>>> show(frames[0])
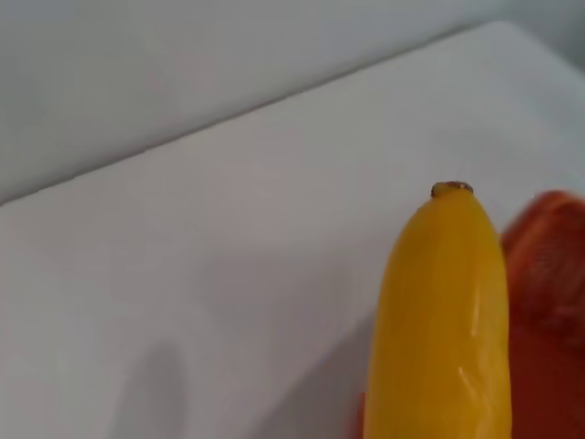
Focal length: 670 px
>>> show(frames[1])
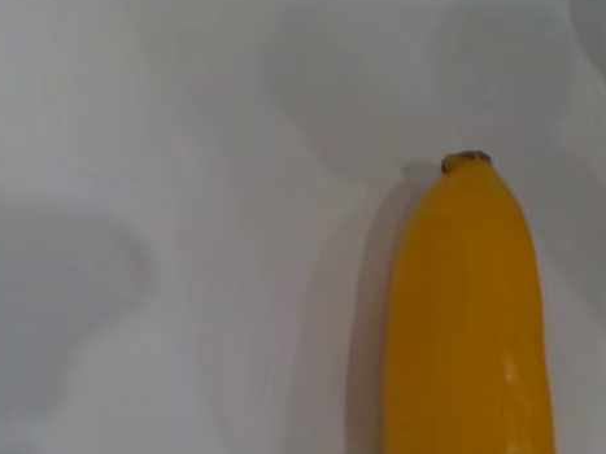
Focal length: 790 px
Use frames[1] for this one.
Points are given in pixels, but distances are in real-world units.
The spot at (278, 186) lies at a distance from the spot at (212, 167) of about 2 cm.
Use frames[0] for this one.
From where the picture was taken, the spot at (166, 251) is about 48 cm away.
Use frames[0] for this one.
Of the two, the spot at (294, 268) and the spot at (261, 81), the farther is the spot at (261, 81).
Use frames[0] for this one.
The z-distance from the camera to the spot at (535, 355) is 51 cm.
